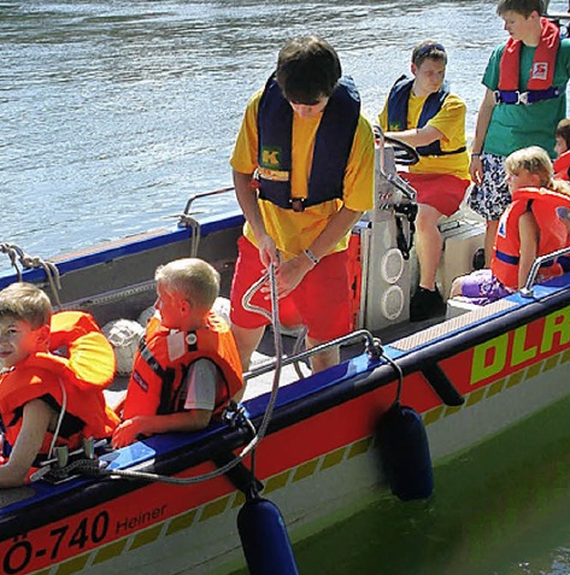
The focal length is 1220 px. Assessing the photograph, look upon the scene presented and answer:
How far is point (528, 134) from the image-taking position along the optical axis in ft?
18.8

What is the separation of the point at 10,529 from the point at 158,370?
672 millimetres

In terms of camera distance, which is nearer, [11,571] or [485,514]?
[11,571]

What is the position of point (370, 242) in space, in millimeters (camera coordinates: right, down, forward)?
(358, -187, 5123)

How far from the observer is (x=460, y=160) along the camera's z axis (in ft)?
18.3

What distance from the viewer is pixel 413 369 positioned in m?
4.45

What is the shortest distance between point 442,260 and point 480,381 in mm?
976

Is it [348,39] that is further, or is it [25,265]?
[348,39]

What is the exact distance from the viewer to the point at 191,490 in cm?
389

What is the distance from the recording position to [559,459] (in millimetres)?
5313

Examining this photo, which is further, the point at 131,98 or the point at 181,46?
the point at 181,46

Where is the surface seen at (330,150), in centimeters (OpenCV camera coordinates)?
(15, -46, 407)

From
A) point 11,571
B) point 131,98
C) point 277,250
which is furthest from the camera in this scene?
point 131,98

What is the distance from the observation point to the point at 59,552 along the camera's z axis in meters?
3.59

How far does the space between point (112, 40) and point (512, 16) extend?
1290 cm

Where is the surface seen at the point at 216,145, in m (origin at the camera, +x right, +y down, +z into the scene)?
(-0.66, -1.38, 11.78)

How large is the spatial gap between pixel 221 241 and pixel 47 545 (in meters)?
2.38

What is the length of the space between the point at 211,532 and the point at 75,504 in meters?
0.70

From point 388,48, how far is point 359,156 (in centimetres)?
1287

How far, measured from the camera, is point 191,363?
147 inches

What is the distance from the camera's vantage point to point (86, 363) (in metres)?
3.63

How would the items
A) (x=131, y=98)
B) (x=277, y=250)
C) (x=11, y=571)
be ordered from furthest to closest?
(x=131, y=98) > (x=277, y=250) > (x=11, y=571)

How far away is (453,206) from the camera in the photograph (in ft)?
18.3
